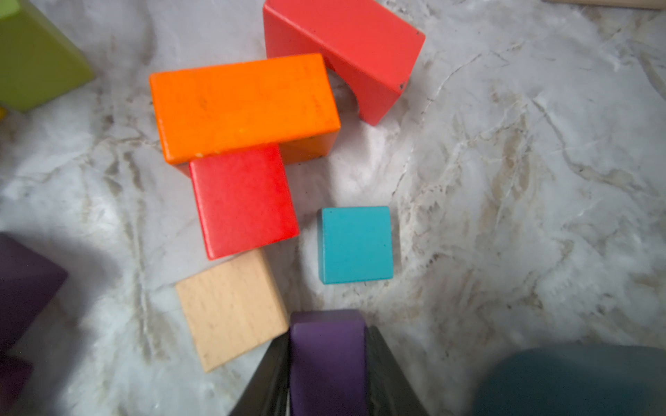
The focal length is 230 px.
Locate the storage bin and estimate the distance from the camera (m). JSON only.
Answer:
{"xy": [577, 381], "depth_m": 0.083}

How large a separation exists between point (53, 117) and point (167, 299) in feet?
0.27

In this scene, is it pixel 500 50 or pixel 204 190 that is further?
pixel 500 50

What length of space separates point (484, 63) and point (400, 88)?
0.09m

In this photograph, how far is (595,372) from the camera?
8.3 centimetres

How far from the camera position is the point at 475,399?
11.0 cm

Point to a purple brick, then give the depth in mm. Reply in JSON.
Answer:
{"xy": [325, 374], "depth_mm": 85}

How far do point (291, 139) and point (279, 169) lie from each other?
0.036ft

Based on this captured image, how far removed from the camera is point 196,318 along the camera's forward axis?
77 mm

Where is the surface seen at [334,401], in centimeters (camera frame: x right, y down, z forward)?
(0.2, 6.6, 8.4)

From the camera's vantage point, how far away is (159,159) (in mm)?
98

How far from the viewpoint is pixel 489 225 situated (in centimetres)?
12.5

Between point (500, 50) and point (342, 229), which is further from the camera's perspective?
point (500, 50)

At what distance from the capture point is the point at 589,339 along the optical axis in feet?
0.42

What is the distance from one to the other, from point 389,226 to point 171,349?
0.10m

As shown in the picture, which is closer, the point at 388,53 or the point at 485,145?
the point at 388,53

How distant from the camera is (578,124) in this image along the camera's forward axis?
14.6 cm

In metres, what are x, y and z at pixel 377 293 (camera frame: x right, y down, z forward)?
(0.023, 0.038, 0.108)

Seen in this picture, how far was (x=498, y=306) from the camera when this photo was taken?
0.12 metres
